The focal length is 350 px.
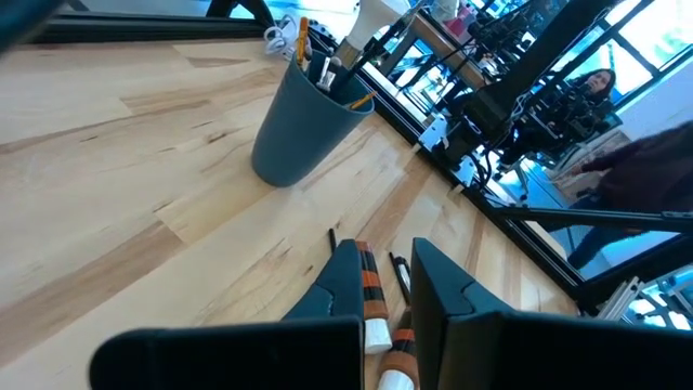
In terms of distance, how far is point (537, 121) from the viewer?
1.894 m

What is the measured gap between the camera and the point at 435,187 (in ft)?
1.967

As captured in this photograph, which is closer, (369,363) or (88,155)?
(369,363)

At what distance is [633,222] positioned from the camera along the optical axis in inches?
21.68

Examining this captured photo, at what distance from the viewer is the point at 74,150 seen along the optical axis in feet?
0.863

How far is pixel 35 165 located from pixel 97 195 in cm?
4.2

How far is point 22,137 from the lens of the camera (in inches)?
9.71

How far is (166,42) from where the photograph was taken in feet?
1.351

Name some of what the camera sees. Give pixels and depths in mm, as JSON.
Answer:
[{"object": "tubes", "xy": [373, 314], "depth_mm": 63}]

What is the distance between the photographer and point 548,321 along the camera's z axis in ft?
0.120

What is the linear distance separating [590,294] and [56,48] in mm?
830

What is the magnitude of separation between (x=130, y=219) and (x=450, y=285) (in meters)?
0.258

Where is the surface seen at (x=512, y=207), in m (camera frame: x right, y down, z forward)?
(0.296, 0.016, 0.631)

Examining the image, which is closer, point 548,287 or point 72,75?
point 72,75

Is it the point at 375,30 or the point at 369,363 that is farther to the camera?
the point at 375,30

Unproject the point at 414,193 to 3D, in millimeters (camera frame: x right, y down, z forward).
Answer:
(100, -8, 538)

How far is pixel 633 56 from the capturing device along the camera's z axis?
3525 millimetres

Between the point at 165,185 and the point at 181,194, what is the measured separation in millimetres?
14
